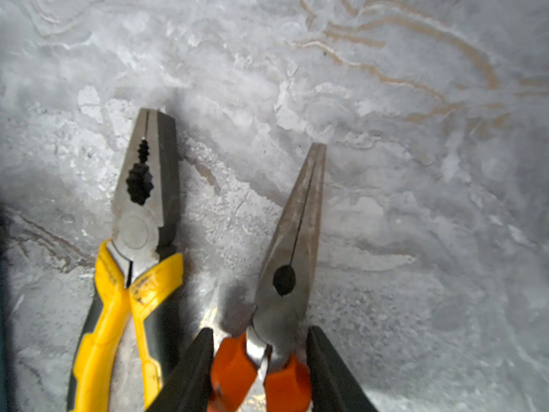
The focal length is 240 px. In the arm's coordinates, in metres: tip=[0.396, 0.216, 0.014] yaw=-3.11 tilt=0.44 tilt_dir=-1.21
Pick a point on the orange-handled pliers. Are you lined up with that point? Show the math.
Orange-handled pliers: at (269, 340)
Where the gripper would land: (263, 342)
Gap right in the image ≈ 0.003 m
Gap up in the image ≈ 0.007 m
Image right, in the arm's axes = (cos(yaw), sin(yaw)) = (cos(-3.11), sin(-3.11)) = (-1.000, -0.032)
Image up, in the arm's axes = (-sin(yaw), cos(yaw)) = (0.032, -1.000)
Move = gap right × image right + gap up × image up = 0.003 × (-1.000, -0.032) + 0.007 × (0.032, -1.000) = (-0.003, -0.007) m
New position = tip + move = (0.396, 0.216) + (-0.003, -0.007) = (0.393, 0.209) m
Length of the move = √((-0.003)² + (-0.007)²) = 0.008 m
Lined up (within 0.02 m)? 0.008 < 0.02, so yes
